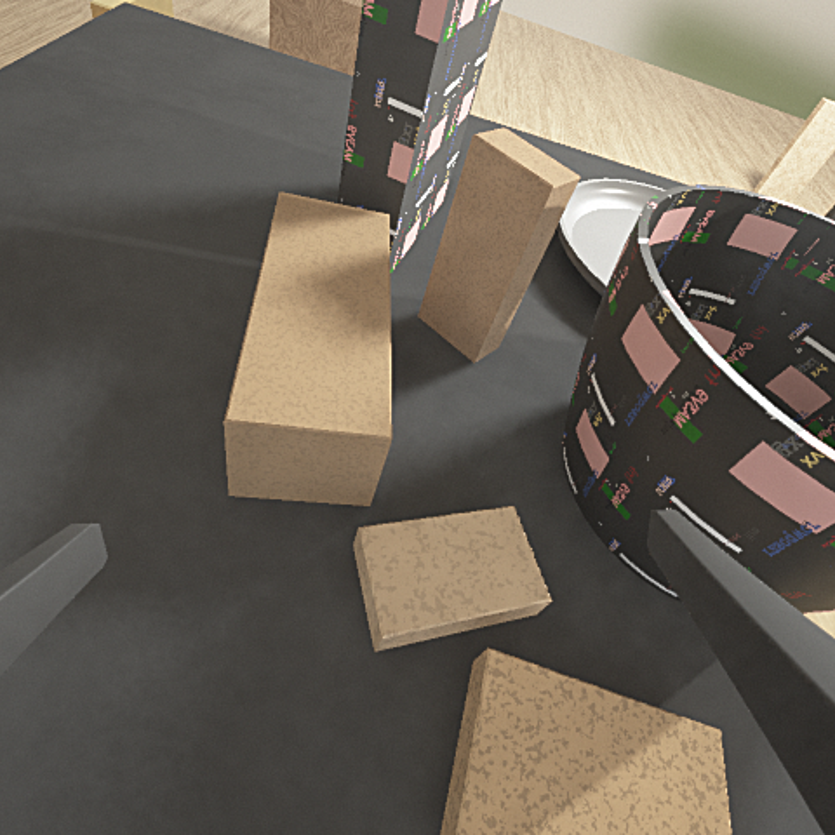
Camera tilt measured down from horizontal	49 deg
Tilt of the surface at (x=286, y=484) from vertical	0 deg
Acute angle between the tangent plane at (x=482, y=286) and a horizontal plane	90 deg
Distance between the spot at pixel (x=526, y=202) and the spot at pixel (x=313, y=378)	12.0 cm
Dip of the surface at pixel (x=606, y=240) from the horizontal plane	0 deg
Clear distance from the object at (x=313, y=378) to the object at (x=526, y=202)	2.6 cm
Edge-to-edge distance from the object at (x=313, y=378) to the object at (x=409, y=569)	1.6 cm
